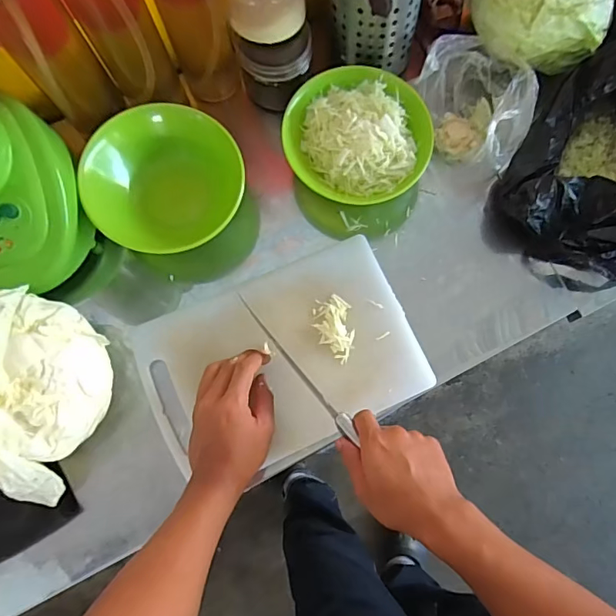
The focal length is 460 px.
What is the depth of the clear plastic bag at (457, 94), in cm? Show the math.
Endpoints: (420, 70), (526, 134)
Physical size ≈ 14.9 cm
Size in pixels = sqrt((526 - 420)^2 + (134 - 70)^2) = 124 px
Depth = focal length * physical size / size in pixels = 460 * 14.9 / 124 = 55.3 cm
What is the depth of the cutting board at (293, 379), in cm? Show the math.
Endpoints: (157, 424), (403, 308)
Physical size ≈ 31.6 cm
Size in pixels = sqrt((403 - 157)^2 + (424 - 308)^2) = 272 px
Depth = focal length * physical size / size in pixels = 460 * 31.6 / 272 = 53.4 cm
